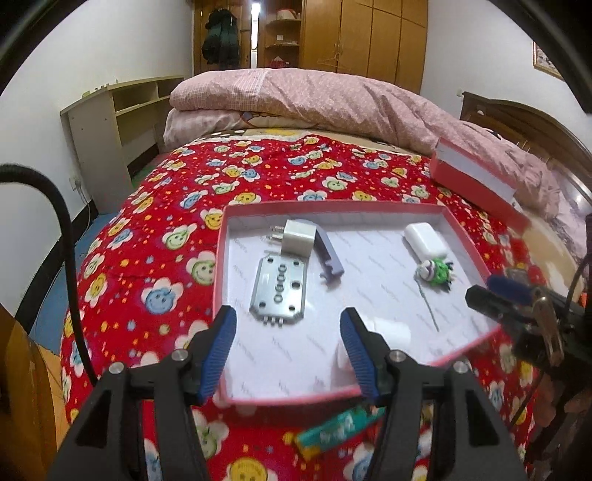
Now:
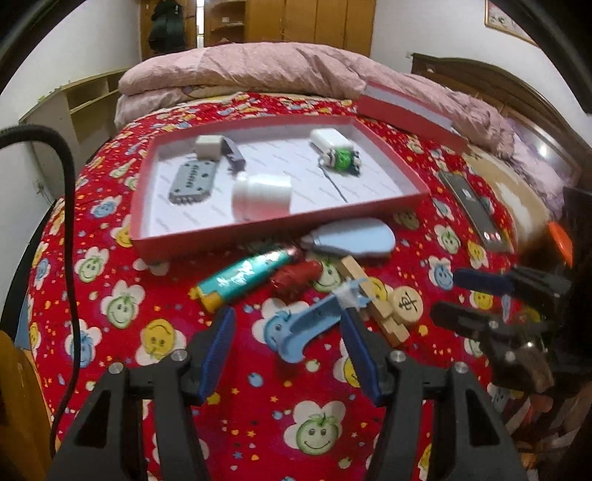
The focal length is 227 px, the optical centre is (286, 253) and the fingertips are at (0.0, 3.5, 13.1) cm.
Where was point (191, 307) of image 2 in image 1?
[285, 451]
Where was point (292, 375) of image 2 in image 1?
out of view
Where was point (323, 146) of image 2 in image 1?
[420, 252]
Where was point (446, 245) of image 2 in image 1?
[505, 365]
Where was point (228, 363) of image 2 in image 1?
out of view
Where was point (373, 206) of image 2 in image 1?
[466, 350]
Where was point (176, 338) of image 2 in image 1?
[268, 477]
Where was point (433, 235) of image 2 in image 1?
[498, 356]
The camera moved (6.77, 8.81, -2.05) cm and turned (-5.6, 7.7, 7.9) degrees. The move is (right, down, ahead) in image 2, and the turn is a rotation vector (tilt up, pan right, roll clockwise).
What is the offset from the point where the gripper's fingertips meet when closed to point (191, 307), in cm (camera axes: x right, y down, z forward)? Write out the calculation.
Same point in image 1: (285, 451)
Lens distortion: too large to triangulate
Depth ≈ 14.6 cm
Right of the camera ≈ -6.6 cm
Down from the camera ≈ 3.8 cm
Offset = (right, down, depth) - fingertips = (-6.6, 3.8, 14.6) - (0.0, 3.5, 13.1) = (-6.6, 0.3, 1.5) cm
Between the fingers? no
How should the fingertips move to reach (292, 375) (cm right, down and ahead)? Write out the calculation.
Same point in image 1: out of view, so can't triangulate
Depth ≈ 12.6 cm
Right of the camera ≈ 0.3 cm
Down from the camera ≈ 7.6 cm
Offset = (right, down, depth) - fingertips = (0.3, 7.6, 12.6) - (0.0, 3.5, 13.1) = (0.3, 4.1, -0.5) cm
Between the fingers? no
